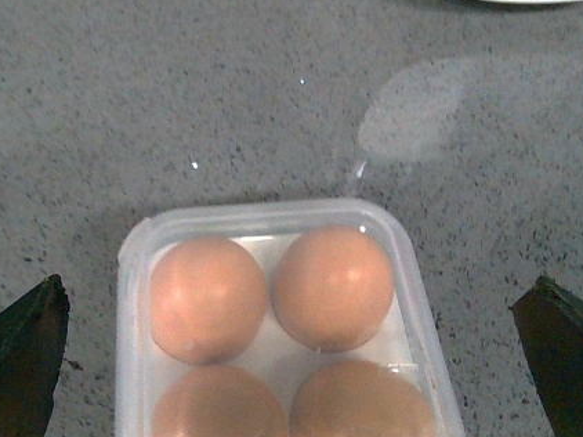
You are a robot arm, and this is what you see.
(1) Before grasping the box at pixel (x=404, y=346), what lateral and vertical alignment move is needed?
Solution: right 1.6 inches, down 2.4 inches
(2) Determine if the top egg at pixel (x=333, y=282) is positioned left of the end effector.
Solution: no
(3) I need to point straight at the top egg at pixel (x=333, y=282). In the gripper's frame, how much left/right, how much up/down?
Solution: right 0.8 inches, down 1.8 inches
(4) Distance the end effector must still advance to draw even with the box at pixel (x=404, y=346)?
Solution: 1.8 inches
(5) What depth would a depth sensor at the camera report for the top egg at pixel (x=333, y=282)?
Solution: 6.8 inches
